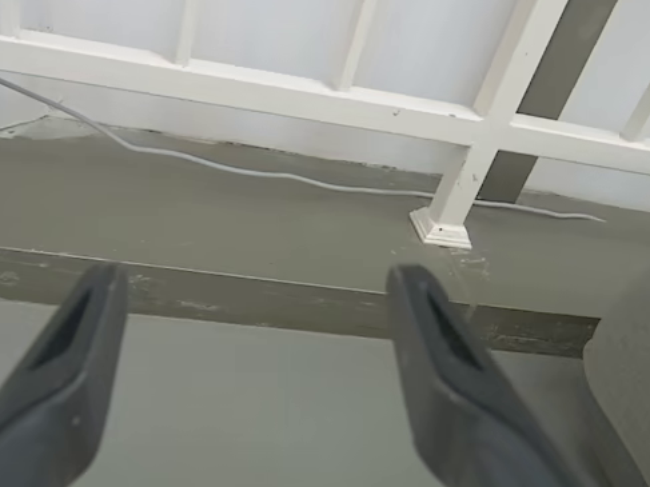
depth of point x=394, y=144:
107.5cm
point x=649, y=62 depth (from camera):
106.2cm
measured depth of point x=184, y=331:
74.0cm
